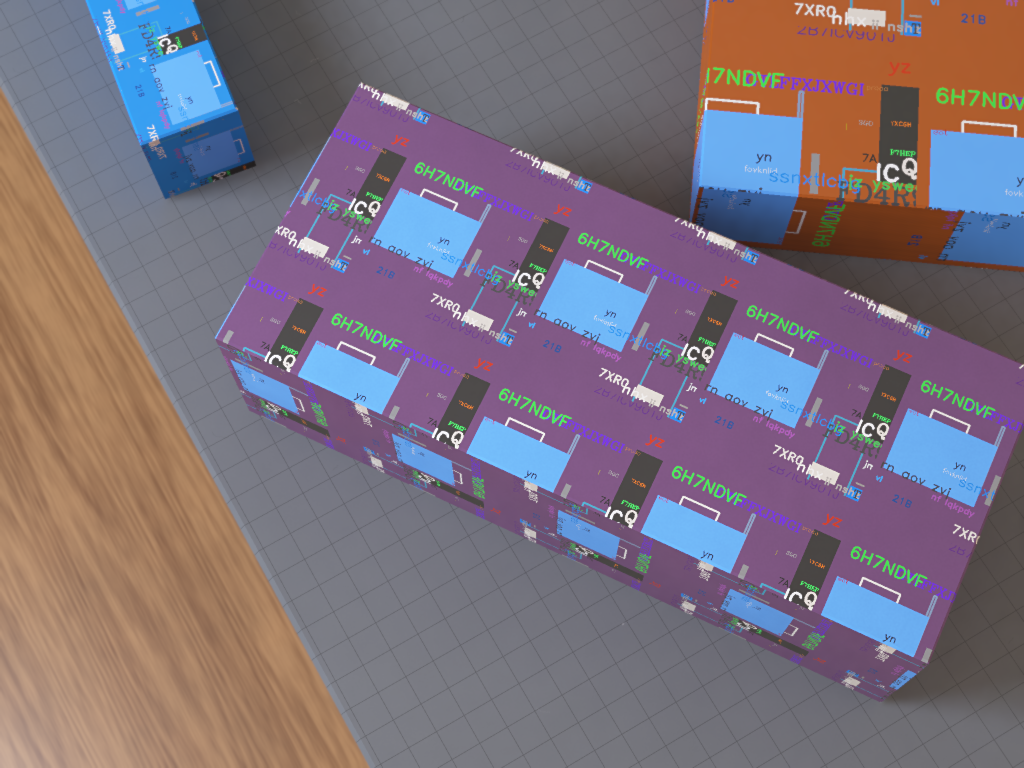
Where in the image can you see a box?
[629,391]

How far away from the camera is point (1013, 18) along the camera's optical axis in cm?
64.1

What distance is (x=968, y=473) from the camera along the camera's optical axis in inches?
21.76

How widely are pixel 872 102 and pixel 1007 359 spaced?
11.9cm

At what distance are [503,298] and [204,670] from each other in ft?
2.670

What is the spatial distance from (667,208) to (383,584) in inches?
7.23

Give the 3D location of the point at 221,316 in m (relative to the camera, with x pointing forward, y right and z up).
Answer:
(0.656, -0.111, 0.026)

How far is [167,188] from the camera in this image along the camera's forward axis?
665mm

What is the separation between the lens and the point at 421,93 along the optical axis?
2.255ft

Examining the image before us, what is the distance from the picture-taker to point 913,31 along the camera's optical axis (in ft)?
2.097

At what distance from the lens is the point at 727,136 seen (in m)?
0.625

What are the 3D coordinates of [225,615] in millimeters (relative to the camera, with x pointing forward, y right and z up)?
(1328, -221, -179)

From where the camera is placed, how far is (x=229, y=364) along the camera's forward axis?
0.594 m

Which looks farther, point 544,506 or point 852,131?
point 852,131

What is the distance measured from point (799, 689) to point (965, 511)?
0.326 feet

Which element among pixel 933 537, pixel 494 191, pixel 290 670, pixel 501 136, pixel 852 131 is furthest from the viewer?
pixel 290 670

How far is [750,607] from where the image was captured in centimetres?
56.9

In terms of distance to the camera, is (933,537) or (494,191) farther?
(494,191)
